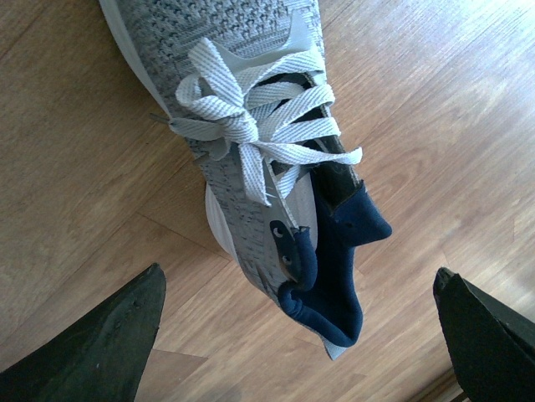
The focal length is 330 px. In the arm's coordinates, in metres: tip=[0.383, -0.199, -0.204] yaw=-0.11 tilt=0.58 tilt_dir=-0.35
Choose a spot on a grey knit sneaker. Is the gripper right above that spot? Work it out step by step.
Grey knit sneaker: pixel (276, 192)
Going straight down, the gripper lands at: (193, 159)
Offset right in the picture ≈ 0.017 m
Offset up in the picture ≈ 0.003 m
Picture right, in the arm's axes = (cos(yaw), sin(yaw)) = (cos(-0.11), sin(-0.11)) = (0.994, -0.110)
Picture up, in the arm's axes = (-sin(yaw), cos(yaw)) = (0.110, 0.994)
Move = offset right × picture right + offset up × picture up = 0.017 × (0.994, -0.110) + 0.003 × (0.110, 0.994) = (0.017, 0.001) m
Target = tip + move = (0.383, -0.199) + (0.017, 0.001) = (0.400, -0.198) m
Distance to move = √(0.017² + 0.001²) = 0.017 m
Lined up (within 0.02 m)? 0.017 < 0.02, so yes
